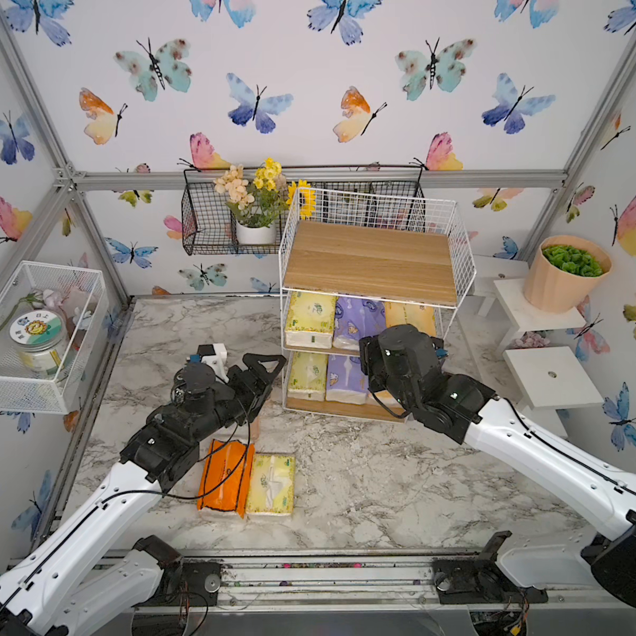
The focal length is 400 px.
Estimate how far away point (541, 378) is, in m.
0.862
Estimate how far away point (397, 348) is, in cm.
54.5
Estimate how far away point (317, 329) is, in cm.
76.6
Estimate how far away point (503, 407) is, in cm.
51.2
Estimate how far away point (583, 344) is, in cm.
93.1
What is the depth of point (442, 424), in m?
0.519
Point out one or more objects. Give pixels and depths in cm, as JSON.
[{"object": "pink pot with green plant", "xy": [564, 272], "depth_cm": 78.8}, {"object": "artificial flowers in white pot", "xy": [256, 212], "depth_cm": 93.9}]
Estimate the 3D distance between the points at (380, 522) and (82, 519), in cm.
58.6
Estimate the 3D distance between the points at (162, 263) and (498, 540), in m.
1.049
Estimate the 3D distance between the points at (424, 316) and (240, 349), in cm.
52.5
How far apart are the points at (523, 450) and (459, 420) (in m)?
0.077
